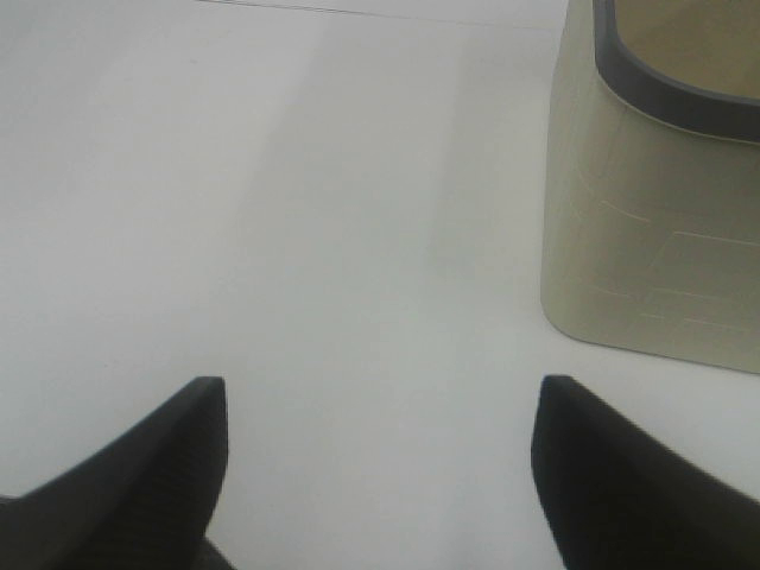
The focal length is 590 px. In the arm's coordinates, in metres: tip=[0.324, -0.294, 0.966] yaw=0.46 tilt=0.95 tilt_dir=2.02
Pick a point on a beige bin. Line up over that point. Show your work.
Beige bin: at (653, 225)
Where the gripper would land: below the picture
Error right in the picture ≈ 0.147 m
Error up in the picture ≈ 0.146 m
Picture right, in the arm's axes = (cos(yaw), sin(yaw)) = (cos(0.46), sin(0.46)) = (0.896, 0.444)
Picture up, in the arm's axes = (-sin(yaw), cos(yaw)) = (-0.444, 0.896)
Move = error right × picture right + error up × picture up = 0.147 × (0.896, 0.444) + 0.146 × (-0.444, 0.896) = (0.067, 0.196) m
New position = tip + move = (0.324, -0.294) + (0.067, 0.196) = (0.391, -0.098) m
Distance to move = √(0.067² + 0.196²) = 0.207 m
Lined up before moving (within 0.02 m)? 0.207 ≥ 0.02, so no
